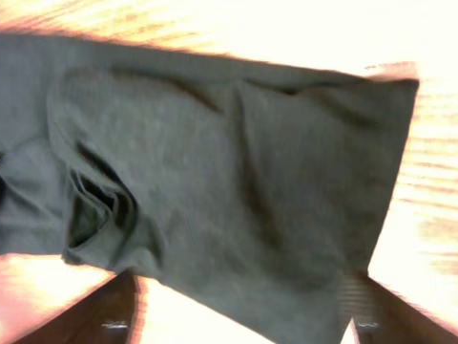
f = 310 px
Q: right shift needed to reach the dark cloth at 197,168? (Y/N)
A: N
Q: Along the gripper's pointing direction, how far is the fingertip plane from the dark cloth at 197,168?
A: 112 millimetres
